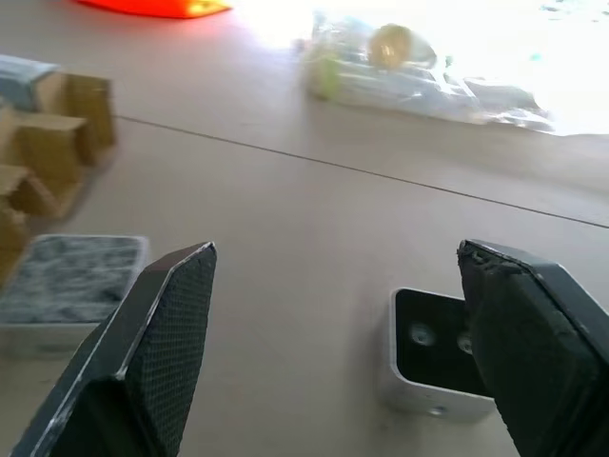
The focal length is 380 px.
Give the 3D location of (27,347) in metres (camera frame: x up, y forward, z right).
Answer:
(-0.043, 0.132, -0.097)

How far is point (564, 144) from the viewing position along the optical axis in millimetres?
299

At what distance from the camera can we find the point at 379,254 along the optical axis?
187 mm

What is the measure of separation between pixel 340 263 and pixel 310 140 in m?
0.114

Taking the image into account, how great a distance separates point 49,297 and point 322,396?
103 mm

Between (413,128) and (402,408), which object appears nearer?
(402,408)

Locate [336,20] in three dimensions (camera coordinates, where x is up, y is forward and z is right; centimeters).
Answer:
(16.8, 30.9, 2.9)

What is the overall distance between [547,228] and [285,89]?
218 mm

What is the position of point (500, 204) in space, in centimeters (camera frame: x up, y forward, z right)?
(1.3, 23.3, 12.3)

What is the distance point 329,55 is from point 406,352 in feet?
0.756

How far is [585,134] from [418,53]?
0.521 ft

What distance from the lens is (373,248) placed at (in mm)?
190

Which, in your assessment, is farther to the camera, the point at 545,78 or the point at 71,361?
the point at 545,78

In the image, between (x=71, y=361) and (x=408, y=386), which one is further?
(x=408, y=386)

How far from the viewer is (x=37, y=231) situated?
16.9 cm

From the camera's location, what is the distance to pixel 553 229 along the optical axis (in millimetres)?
219

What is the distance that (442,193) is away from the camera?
0.766ft

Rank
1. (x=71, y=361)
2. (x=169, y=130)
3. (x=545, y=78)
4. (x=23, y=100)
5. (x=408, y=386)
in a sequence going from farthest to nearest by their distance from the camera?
(x=545, y=78), (x=169, y=130), (x=23, y=100), (x=408, y=386), (x=71, y=361)

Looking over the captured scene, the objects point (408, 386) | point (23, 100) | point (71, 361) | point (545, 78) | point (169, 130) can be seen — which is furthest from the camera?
point (545, 78)

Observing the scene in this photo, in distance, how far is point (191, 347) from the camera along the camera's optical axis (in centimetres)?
8.0

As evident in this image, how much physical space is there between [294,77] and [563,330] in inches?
12.51

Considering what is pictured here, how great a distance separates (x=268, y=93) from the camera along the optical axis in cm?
31.1

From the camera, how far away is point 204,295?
92 millimetres
